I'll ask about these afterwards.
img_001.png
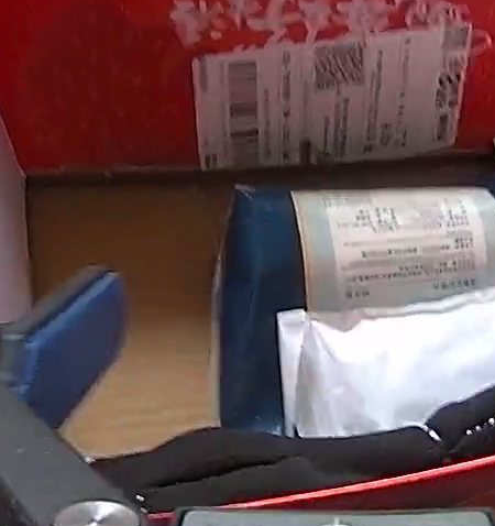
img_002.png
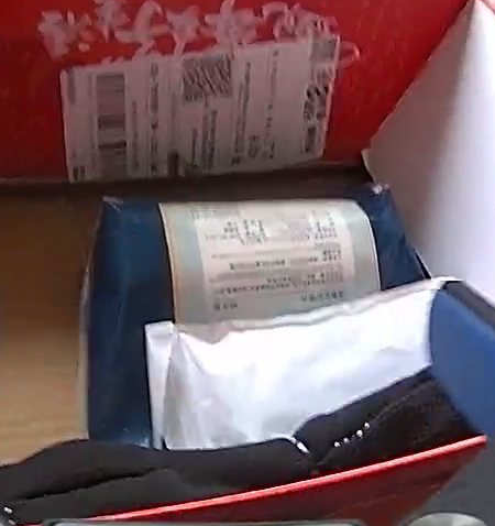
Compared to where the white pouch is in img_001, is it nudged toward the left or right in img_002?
left
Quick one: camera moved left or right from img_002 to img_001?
left
